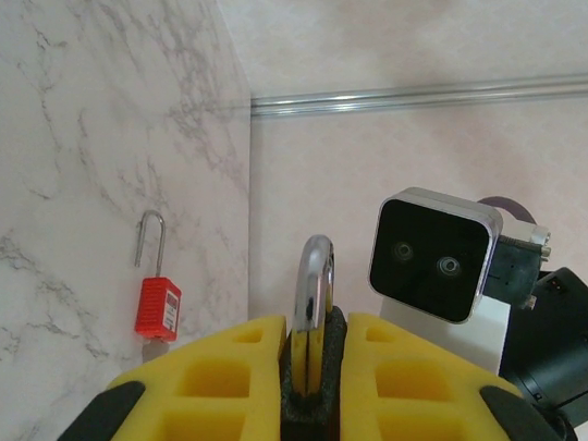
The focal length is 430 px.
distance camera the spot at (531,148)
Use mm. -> 822 mm
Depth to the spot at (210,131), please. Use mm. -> 573 mm
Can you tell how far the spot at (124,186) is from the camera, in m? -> 0.337 m
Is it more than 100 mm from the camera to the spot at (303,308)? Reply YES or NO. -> NO
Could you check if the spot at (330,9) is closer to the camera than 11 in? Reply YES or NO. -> NO
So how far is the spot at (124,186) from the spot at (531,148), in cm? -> 78.4 cm
